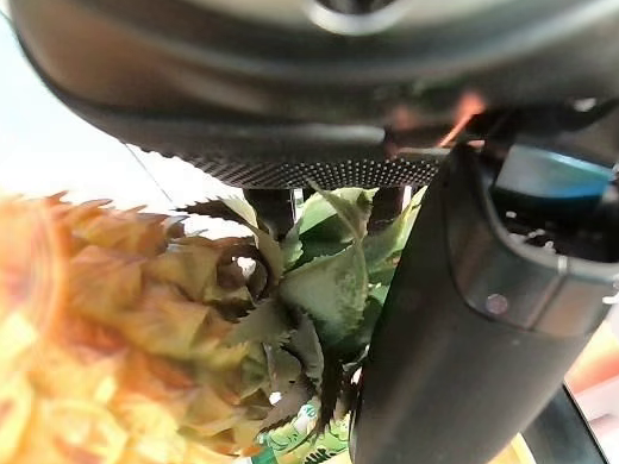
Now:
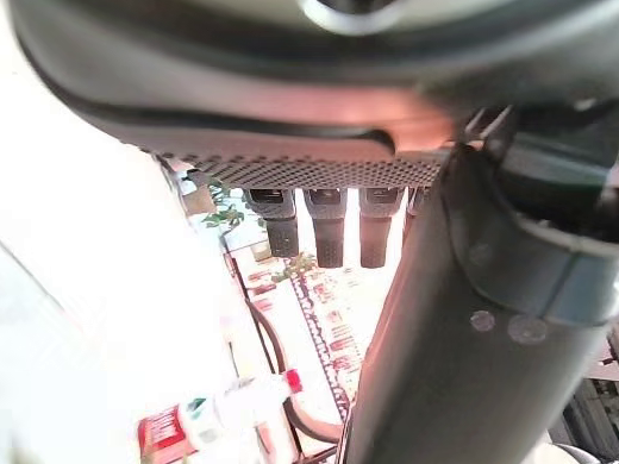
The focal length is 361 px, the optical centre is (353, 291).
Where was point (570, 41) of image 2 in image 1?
on the gripper
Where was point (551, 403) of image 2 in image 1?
on the gripper
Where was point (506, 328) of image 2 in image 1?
on the gripper
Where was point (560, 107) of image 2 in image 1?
on the gripper
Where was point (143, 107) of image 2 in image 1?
on the gripper
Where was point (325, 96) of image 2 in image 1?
moved
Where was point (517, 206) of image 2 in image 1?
on the gripper
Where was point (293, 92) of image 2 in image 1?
moved
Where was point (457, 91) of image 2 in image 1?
on the gripper
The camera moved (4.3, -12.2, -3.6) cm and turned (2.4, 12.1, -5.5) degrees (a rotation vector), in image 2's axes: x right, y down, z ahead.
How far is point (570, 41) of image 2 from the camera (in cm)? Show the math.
Match in image 1: it moves with the camera, so can't triangulate
Estimated depth ≈ 4.1 cm
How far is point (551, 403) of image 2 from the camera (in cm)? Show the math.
Match in image 1: it moves with the camera, so can't triangulate
Estimated depth ≈ 6.3 cm
